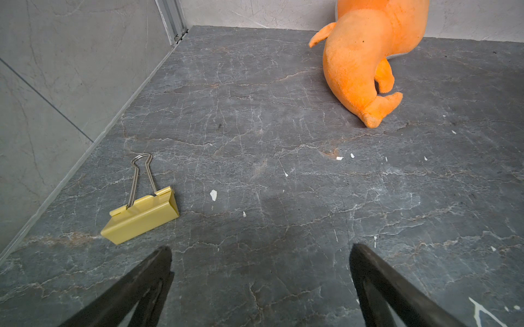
Fingertips to the orange toy near <365, 62>: how far? Use meters. Roughly is fine. Answer: about 0.22 metres
Fingertips to the yellow clip near <142, 217>: how far? Use meters. Roughly is fine. Answer: about 0.11 metres
